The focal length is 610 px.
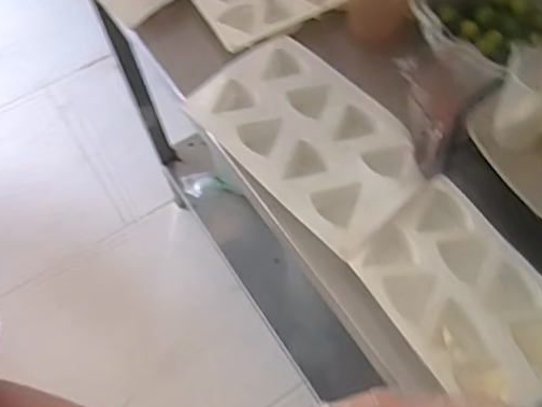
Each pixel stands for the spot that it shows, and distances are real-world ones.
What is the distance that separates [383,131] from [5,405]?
1.533 feet

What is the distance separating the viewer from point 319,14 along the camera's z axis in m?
0.77

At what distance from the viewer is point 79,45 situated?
1932 millimetres

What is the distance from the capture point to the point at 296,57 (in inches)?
28.83

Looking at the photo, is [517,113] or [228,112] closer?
[517,113]

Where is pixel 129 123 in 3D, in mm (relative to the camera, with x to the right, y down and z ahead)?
(-370, -210, 1611)

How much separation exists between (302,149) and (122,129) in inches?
41.59

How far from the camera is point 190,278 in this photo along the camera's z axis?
151.4 cm

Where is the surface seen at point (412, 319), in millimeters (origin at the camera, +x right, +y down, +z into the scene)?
(134, 109, 569)

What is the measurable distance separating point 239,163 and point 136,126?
3.295ft

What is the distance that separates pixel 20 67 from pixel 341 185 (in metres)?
1.67

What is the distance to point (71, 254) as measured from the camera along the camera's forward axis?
1518 millimetres

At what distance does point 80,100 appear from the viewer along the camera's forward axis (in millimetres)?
1736

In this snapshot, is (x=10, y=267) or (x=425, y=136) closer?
(x=425, y=136)

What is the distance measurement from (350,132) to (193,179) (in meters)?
0.68

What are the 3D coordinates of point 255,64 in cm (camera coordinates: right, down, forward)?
(-1.9, -17.0, 74.0)

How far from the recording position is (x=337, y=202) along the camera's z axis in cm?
63.1

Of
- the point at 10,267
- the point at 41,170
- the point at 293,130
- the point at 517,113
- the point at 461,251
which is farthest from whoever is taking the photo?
the point at 41,170

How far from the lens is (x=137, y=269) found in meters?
1.52

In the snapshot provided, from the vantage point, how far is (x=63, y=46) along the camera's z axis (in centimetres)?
193.4

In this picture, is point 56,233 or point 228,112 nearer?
point 228,112

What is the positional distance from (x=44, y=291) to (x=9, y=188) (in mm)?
388

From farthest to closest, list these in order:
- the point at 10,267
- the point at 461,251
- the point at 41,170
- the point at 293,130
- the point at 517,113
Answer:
1. the point at 41,170
2. the point at 10,267
3. the point at 293,130
4. the point at 461,251
5. the point at 517,113
